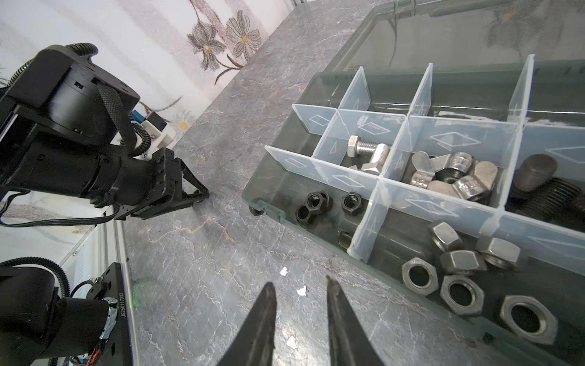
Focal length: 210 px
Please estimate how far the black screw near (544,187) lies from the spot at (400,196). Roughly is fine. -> 0.09 m
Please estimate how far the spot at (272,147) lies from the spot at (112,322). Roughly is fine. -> 0.34 m
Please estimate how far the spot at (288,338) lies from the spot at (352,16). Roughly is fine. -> 0.52 m
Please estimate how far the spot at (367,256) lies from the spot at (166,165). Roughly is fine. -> 0.26 m
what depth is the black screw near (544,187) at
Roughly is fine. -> 0.14 m
